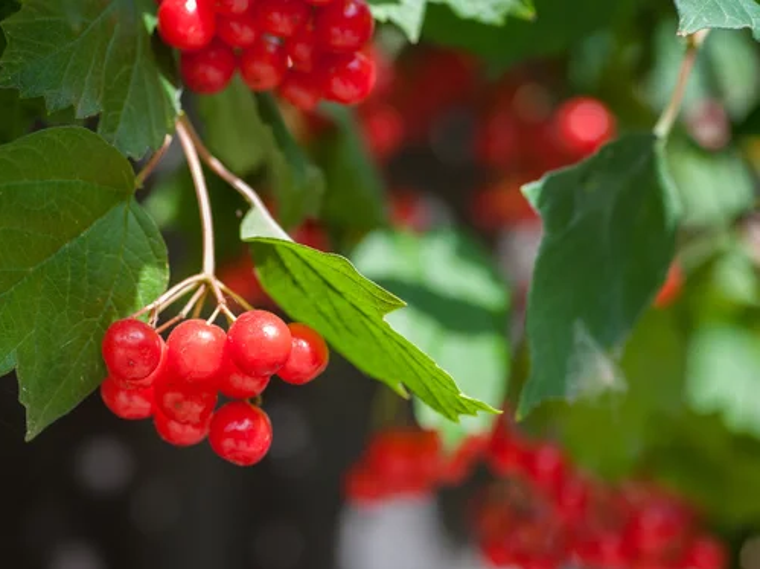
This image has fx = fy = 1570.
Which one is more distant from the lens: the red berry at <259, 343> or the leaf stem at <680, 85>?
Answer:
the leaf stem
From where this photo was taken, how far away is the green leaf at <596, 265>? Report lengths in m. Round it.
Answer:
approx. 0.25 m
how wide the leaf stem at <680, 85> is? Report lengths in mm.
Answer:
approx. 2 mm
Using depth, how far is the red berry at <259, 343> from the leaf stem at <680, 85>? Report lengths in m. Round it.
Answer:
approx. 0.10 m
